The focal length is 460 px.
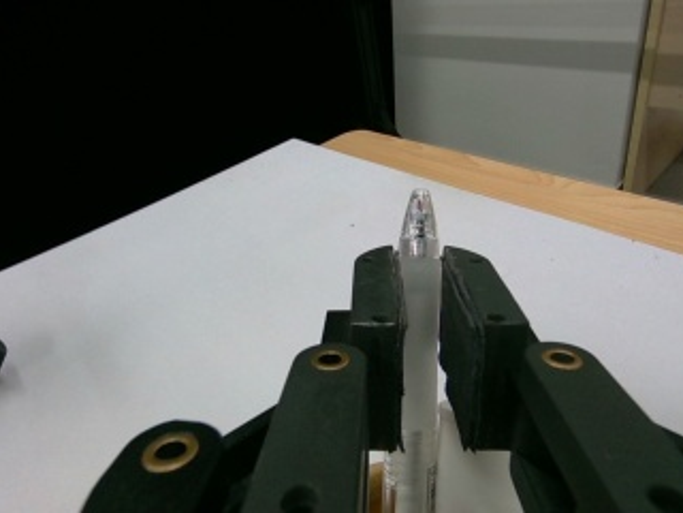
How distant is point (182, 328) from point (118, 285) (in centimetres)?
9.6

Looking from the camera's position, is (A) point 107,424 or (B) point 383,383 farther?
(A) point 107,424

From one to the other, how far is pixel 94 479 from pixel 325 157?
1.232 feet

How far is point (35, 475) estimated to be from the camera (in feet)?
0.810

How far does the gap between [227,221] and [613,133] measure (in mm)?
1274

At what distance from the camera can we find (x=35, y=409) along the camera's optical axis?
0.941 ft

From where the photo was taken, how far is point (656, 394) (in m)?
0.207

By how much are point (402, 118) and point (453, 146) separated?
10.18 inches

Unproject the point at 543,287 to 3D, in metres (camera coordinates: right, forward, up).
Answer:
(0.127, 0.281, -0.019)

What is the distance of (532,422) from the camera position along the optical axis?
0.069m

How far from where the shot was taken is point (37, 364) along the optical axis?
0.320 meters

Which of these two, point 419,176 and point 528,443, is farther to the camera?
point 419,176

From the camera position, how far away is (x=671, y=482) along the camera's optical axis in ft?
0.150

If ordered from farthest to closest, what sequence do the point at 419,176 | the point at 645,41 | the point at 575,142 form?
1. the point at 575,142
2. the point at 645,41
3. the point at 419,176

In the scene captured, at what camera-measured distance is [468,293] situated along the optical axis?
0.277ft

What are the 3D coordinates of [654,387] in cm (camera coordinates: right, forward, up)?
(15.0, 21.0, -6.3)

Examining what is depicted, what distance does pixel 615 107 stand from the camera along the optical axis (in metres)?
1.247
